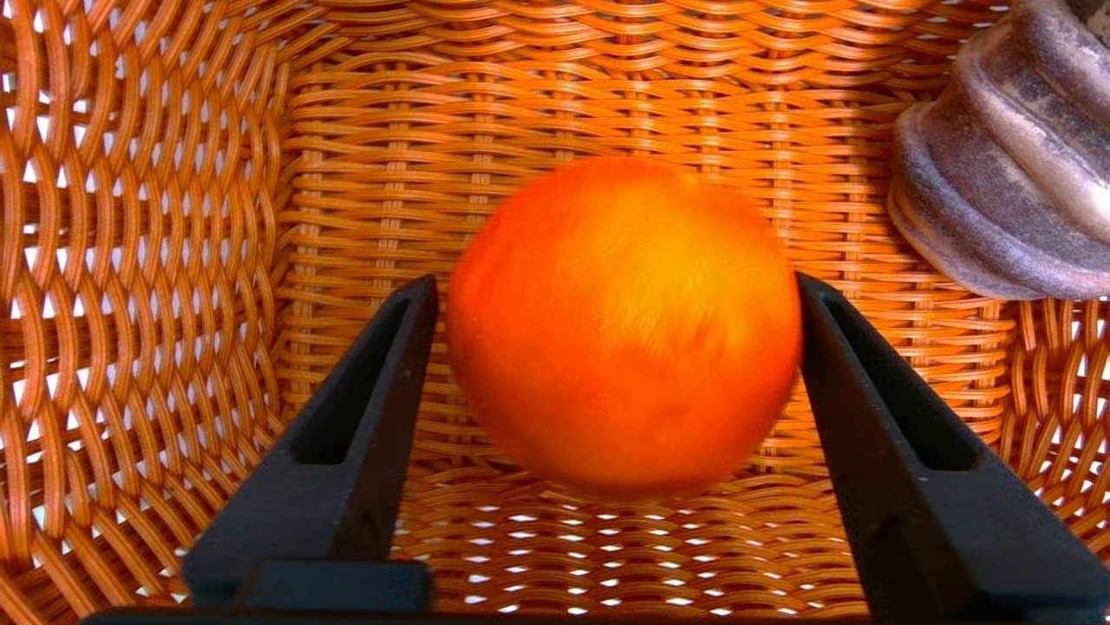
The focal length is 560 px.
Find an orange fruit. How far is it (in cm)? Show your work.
Position in the image: (626, 309)
Endpoints: (458, 264), (789, 391)
Apparent span = sqrt((789 - 458)^2 + (391 - 264)^2) = 355 px
Actual span: about 6.5 cm
Depth = focal length * actual span / apparent span = 560 * 6.5 / 355 = 10.3 cm
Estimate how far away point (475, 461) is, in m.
0.169
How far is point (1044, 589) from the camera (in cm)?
5.9
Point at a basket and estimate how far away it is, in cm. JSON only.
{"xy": [267, 153], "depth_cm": 15.7}
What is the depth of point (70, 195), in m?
0.109
